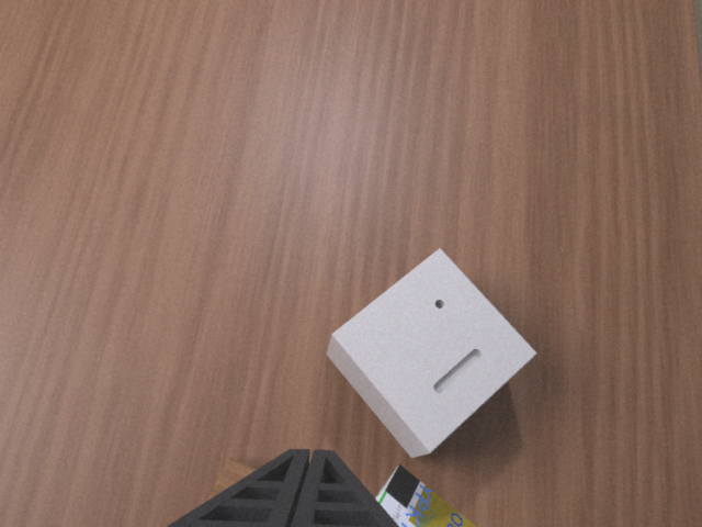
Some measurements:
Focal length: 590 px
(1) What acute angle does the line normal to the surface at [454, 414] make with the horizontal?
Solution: 90°
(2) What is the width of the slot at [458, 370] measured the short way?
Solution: 0.006 m
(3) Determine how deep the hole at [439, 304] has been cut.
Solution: 0.005 m
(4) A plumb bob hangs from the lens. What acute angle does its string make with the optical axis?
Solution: 21°
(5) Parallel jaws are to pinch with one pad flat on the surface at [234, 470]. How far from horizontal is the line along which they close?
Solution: 90°
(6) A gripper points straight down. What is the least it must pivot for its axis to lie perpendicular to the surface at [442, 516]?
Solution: 40°
